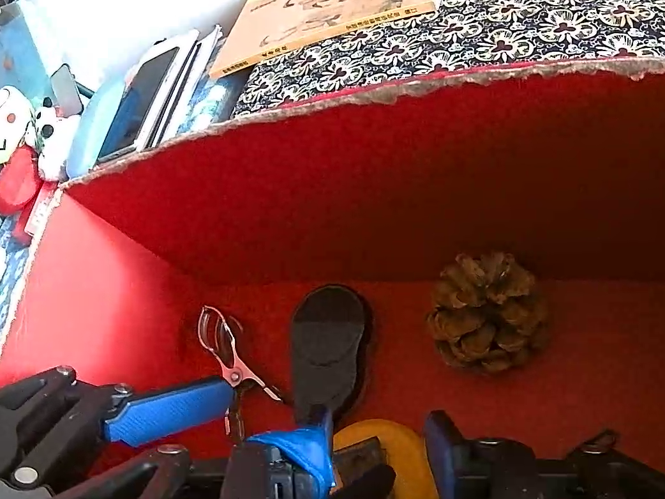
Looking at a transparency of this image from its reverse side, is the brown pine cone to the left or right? left
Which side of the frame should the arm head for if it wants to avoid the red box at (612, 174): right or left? left
